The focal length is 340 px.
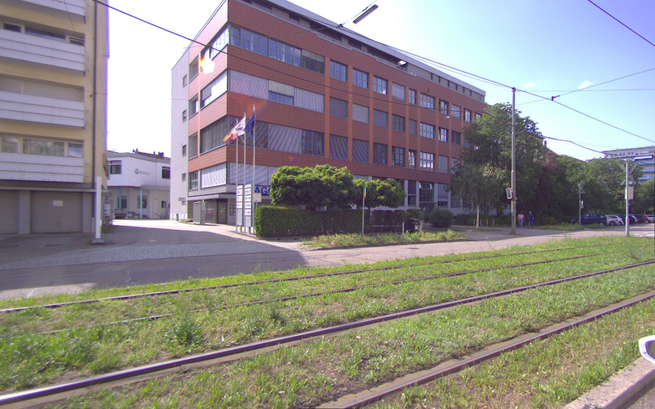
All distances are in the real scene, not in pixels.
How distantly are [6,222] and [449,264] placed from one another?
69.6ft

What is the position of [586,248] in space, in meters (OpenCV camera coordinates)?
(9.84, 1.52, 12.86)

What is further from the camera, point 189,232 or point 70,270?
point 189,232

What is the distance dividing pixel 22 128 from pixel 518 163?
142 feet

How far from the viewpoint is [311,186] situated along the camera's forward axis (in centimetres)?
1858

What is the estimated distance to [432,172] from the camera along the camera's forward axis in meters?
51.6

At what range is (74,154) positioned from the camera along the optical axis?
17.4 metres

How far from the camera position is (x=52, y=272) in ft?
27.7

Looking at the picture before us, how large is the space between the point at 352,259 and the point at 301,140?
90.8 feet

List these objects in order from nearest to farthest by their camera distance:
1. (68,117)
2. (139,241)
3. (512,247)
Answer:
(512,247) < (139,241) < (68,117)

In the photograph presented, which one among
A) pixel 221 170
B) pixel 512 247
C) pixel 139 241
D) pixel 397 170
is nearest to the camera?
pixel 512 247

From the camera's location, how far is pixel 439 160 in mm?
53011

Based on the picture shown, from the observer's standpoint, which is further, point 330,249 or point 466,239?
point 466,239

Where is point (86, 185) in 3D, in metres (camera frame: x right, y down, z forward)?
(-13.49, -1.16, 18.58)

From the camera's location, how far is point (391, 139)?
45728 mm

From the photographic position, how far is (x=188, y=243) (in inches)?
577

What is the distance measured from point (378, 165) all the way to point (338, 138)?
7067mm

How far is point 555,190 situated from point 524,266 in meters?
41.5

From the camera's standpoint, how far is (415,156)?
49032mm

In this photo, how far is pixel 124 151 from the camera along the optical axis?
5454cm

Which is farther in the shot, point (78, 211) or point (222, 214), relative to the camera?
point (222, 214)

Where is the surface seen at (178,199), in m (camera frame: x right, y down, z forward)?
(-19.42, -0.98, 43.14)

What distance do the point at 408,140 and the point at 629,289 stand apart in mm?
43477
